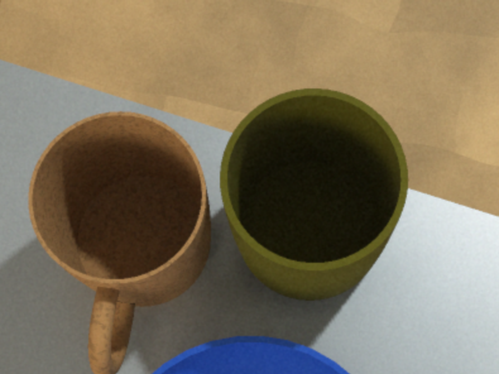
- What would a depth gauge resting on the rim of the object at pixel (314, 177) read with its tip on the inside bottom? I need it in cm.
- approximately 9.6 centimeters
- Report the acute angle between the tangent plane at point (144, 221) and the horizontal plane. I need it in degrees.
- approximately 0 deg
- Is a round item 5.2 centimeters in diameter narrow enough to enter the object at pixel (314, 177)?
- yes
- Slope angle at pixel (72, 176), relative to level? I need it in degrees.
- approximately 87 deg
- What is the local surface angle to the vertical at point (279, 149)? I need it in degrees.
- approximately 2 deg
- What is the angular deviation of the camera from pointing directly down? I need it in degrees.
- approximately 15 deg
